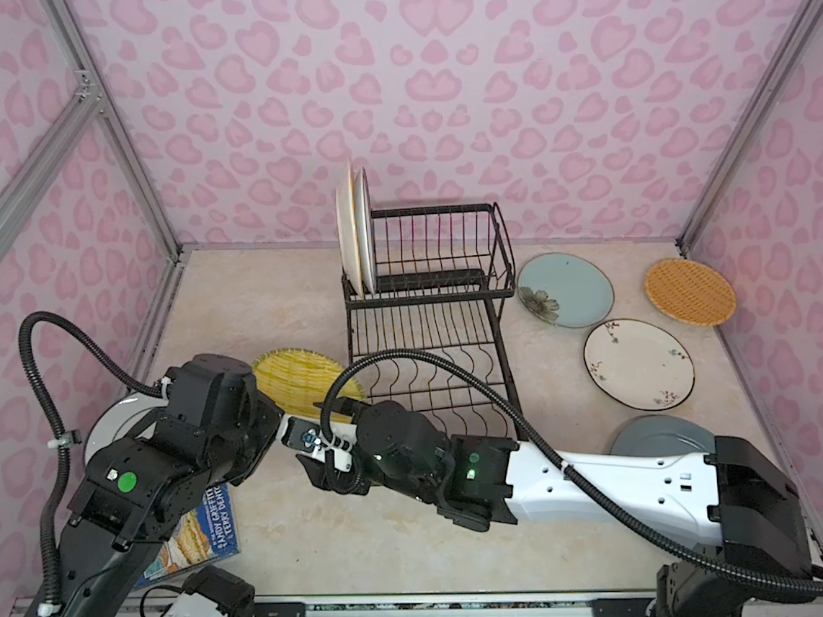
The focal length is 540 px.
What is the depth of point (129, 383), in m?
0.603
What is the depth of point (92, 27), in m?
0.887
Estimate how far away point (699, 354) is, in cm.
104.3
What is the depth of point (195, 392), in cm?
48.0
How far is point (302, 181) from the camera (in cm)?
113.0
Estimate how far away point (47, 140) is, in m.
0.832
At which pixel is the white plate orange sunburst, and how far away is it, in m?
(369, 259), 0.927 m
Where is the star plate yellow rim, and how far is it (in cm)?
(346, 201), 72.5 cm
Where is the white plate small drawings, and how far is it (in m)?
(635, 362), 1.024 m
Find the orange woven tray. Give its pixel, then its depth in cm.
(692, 293), 112.7 cm
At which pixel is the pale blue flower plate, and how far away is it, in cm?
(568, 290), 113.2 cm
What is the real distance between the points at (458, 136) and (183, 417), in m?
0.774
